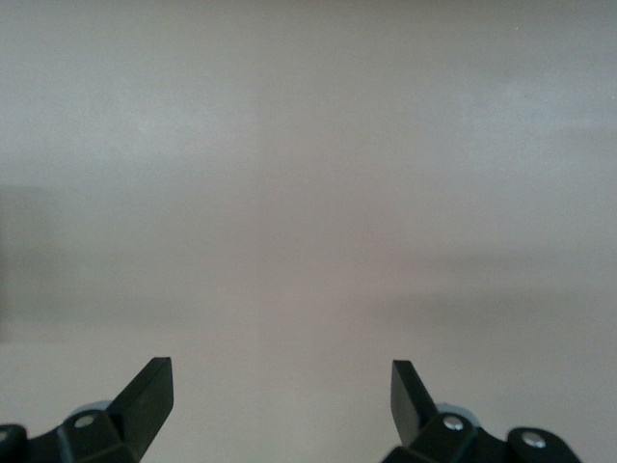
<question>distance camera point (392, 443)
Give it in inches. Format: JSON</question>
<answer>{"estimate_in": 24.3}</answer>
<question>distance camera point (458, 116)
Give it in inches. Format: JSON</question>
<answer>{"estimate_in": 20.9}</answer>
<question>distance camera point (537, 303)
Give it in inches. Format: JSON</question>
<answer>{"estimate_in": 22.6}</answer>
